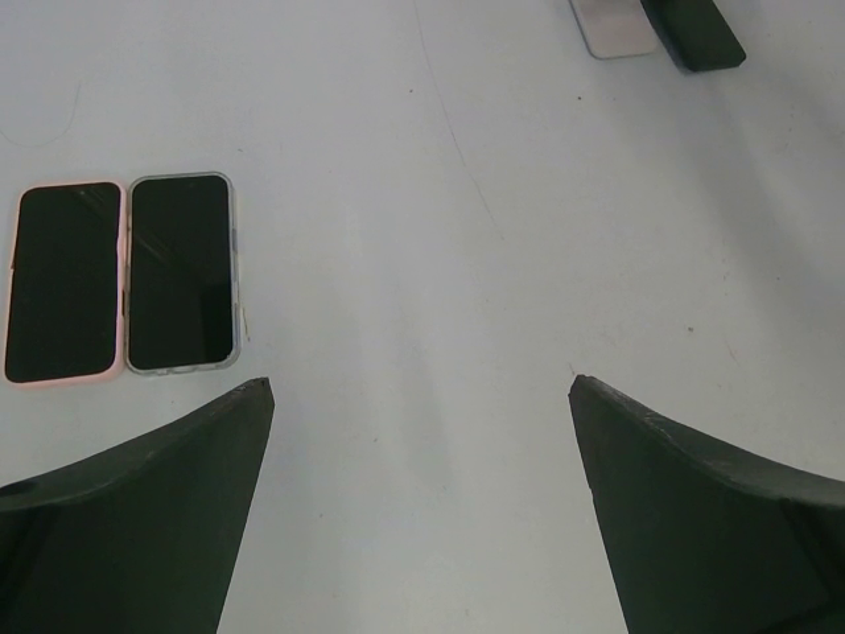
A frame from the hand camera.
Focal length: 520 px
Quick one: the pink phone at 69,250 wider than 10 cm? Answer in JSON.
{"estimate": false}
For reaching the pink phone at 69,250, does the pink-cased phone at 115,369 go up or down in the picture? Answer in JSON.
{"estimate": "up"}
